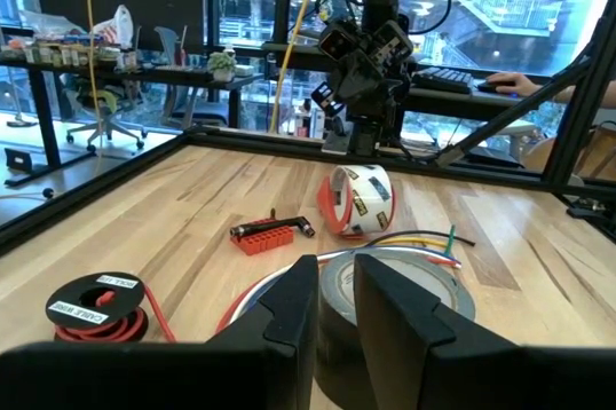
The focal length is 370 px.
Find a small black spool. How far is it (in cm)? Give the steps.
Location: (76, 313)
Opposite edges: (46, 306), (139, 306)
Size in pixels = 139 − 46 = 93 px
True size ≈ 6.5 cm
Distance = focal length × true size / size in pixels = 370 × 6.5 / 93 = 25.9 cm
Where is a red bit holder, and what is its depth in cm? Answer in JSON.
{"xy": [274, 238], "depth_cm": 43.4}
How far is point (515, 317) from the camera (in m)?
0.355
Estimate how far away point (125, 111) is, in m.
3.396
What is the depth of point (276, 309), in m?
0.070
